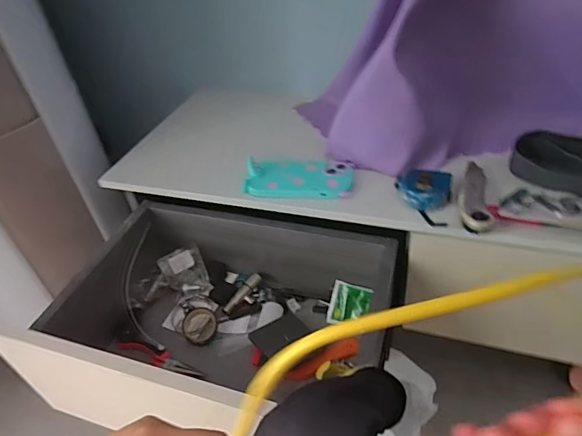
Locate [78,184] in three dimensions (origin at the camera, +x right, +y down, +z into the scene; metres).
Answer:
(-0.387, -0.062, 0.791)

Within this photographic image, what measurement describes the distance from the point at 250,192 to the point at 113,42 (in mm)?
451

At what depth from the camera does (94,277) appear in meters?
0.665

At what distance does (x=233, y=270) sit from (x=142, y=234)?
0.562 feet

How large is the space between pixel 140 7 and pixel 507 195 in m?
0.757

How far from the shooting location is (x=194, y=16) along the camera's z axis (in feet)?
3.048

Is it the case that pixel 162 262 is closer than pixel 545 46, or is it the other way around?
pixel 545 46

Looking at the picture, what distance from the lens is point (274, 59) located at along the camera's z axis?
1021mm

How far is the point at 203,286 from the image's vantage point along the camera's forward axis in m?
0.764

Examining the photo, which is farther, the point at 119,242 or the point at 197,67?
the point at 197,67

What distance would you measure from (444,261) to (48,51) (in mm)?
727

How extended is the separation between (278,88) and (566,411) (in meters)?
0.933

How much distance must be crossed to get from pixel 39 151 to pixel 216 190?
402 mm

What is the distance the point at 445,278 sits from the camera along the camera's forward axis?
0.673 m

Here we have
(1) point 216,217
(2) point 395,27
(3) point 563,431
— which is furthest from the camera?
(1) point 216,217

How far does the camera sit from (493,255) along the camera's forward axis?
62.1cm

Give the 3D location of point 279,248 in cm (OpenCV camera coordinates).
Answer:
(-2.1, 5.7, 79.6)

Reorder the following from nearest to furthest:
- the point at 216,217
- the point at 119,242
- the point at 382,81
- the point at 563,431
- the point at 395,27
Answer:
the point at 563,431 < the point at 395,27 < the point at 382,81 < the point at 119,242 < the point at 216,217

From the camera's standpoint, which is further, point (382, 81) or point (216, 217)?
point (216, 217)

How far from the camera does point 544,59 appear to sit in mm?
634

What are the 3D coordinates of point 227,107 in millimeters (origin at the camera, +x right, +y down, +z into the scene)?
(-150, -260, 1018)

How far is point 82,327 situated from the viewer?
25.90 inches

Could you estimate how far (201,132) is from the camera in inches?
39.47
